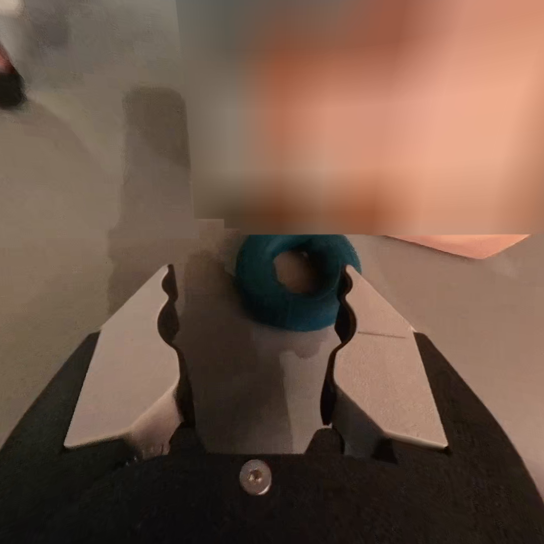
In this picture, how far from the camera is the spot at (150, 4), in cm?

around 28.6 cm

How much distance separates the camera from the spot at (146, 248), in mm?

around 176 mm

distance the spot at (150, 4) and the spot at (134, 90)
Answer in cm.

around 12.6 cm

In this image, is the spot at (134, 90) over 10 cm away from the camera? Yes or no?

yes

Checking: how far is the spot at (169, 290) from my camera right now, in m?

around 0.117 m

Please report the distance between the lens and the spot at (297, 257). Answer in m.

around 0.183 m

